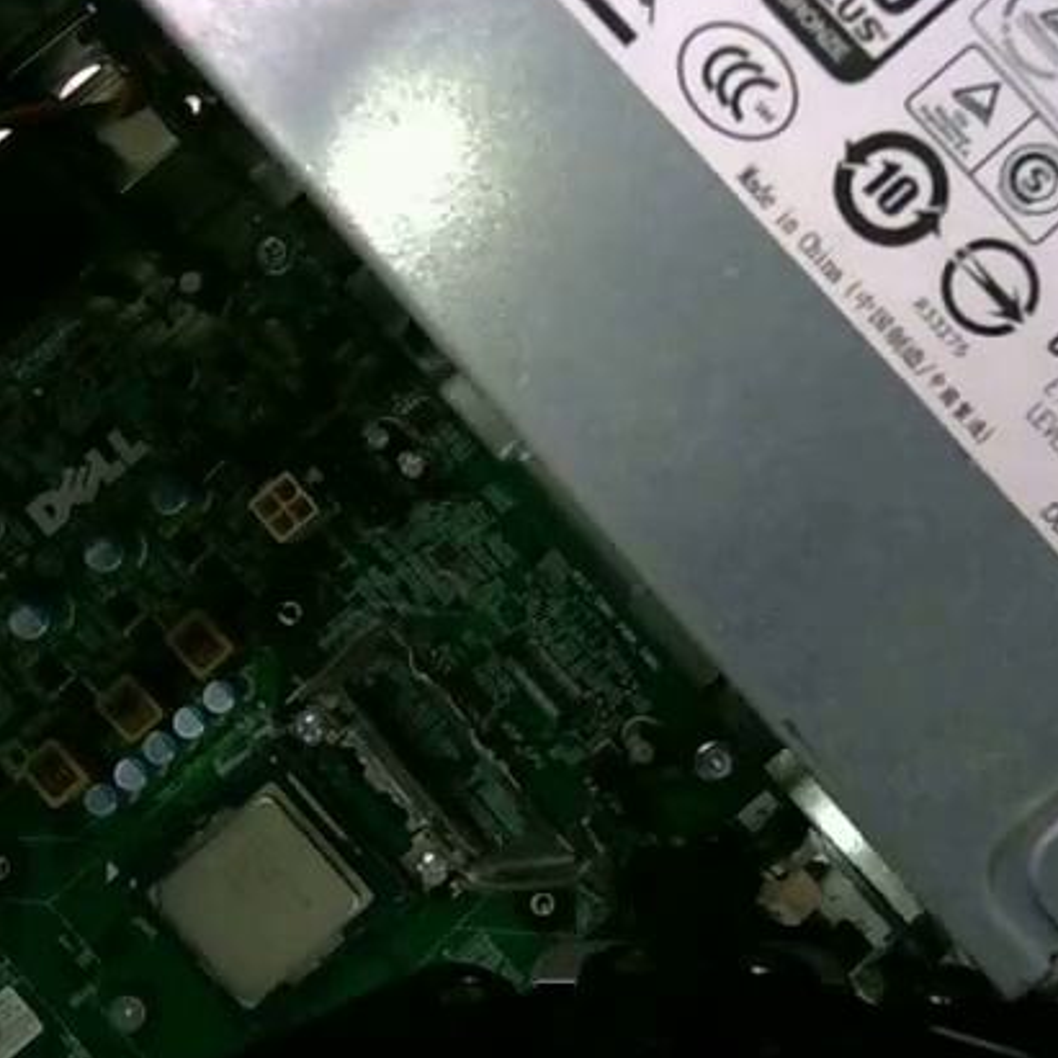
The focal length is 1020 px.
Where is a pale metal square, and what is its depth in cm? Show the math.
Pixel: (263, 894)
Endpoints: (203, 834), (318, 962)
Apparent size = √((318 − 203)² + (962 − 834)²) = 172 px
Real size ≈ 3.3 cm
Distance from the camera = focal length × real size / apparent size = 1020 × 3.3 / 172 = 19.6 cm
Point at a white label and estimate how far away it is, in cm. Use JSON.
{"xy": [873, 230], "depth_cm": 6.0}
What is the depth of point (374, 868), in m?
0.20
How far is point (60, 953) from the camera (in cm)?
19.7
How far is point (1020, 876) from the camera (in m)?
0.06
